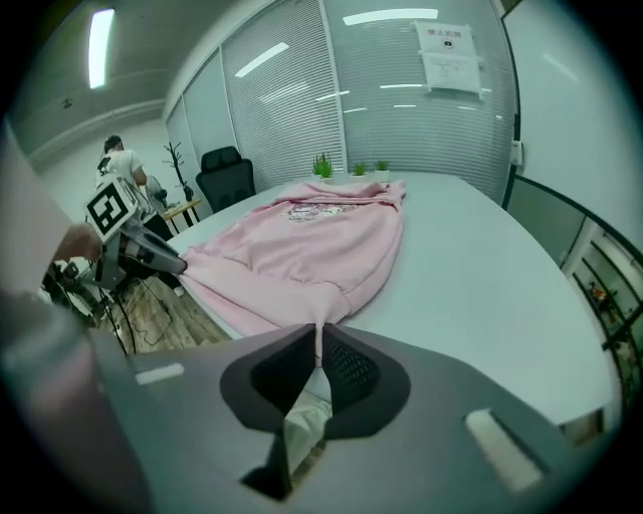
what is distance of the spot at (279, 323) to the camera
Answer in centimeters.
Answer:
12.9 centimetres
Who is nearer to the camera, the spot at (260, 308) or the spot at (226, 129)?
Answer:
the spot at (260, 308)
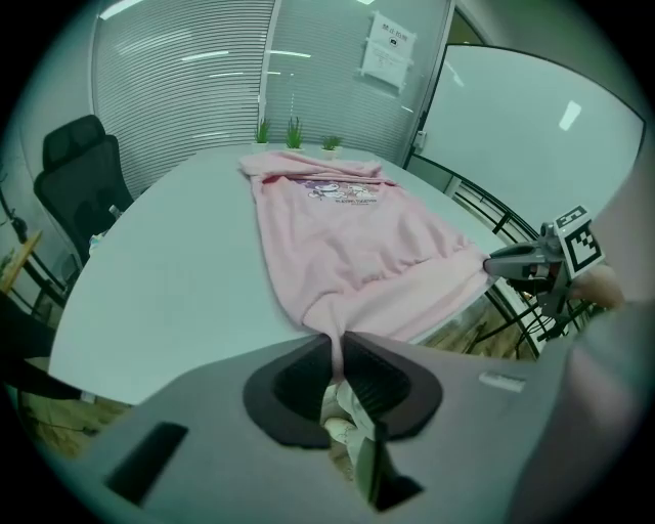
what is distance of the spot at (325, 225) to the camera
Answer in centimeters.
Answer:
20.2 centimetres
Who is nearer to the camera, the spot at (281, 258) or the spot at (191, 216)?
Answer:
the spot at (281, 258)
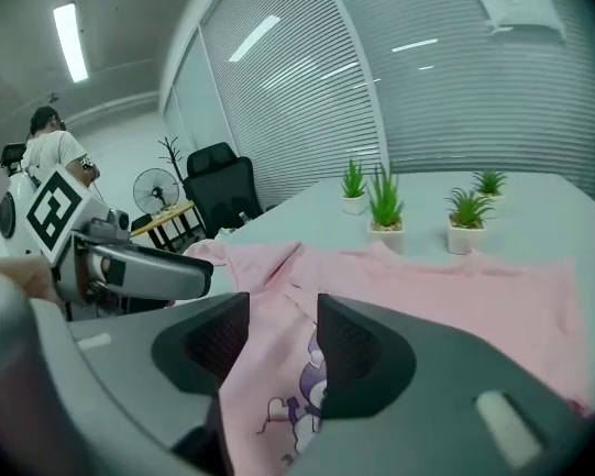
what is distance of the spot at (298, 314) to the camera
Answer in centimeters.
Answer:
19.9 centimetres
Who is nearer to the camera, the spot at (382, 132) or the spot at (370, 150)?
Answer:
the spot at (382, 132)
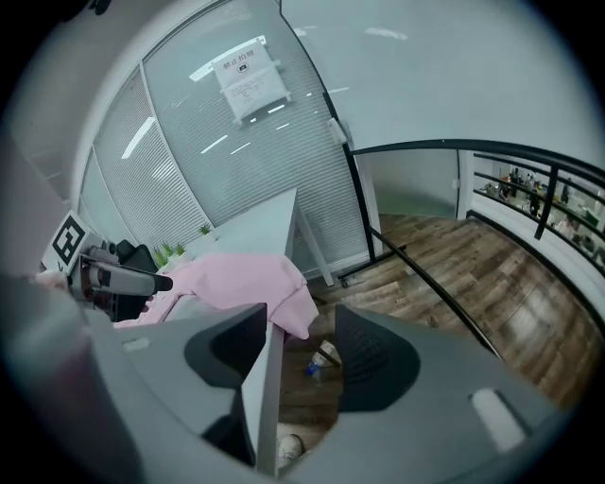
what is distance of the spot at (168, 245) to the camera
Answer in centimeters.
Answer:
104.6 centimetres
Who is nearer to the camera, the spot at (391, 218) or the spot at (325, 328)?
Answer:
the spot at (325, 328)
